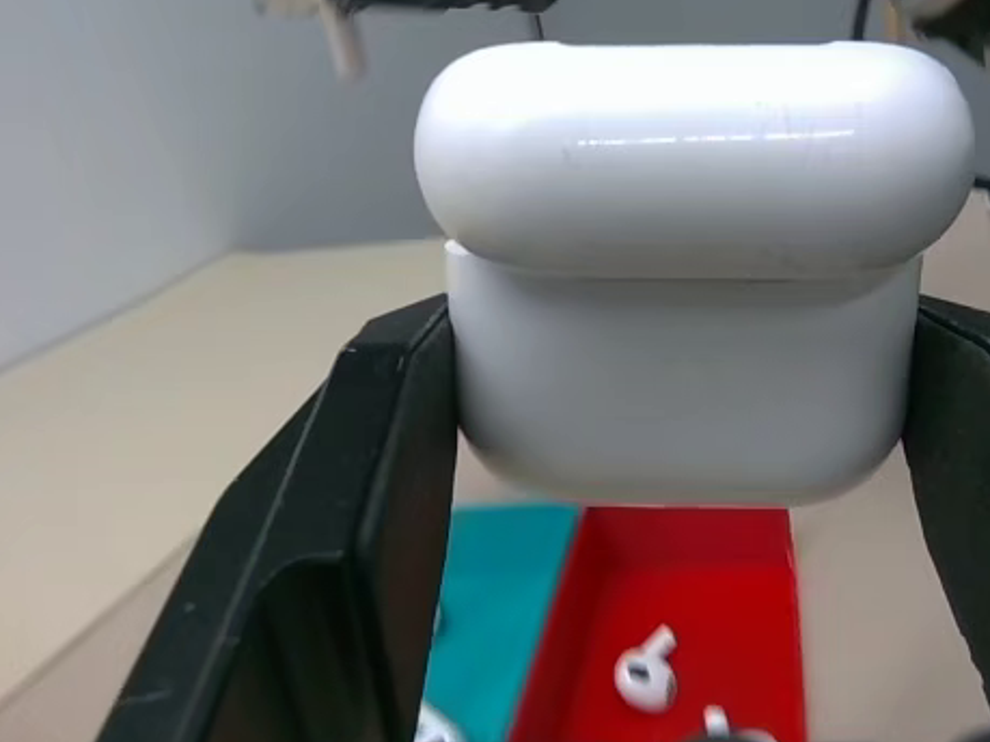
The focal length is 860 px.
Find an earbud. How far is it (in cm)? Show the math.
Pixel: (645, 682)
Endpoints: (643, 710), (646, 641)
Size in pixels = √((646 − 643)² + (710 − 641)²) = 69 px
Actual size ≈ 2.1 cm
Distance = focal length × actual size / size in pixels = 860 × 2.1 / 69 = 26.2 cm
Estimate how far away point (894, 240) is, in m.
0.08
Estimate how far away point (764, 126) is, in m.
0.07
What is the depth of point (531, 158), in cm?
7.4
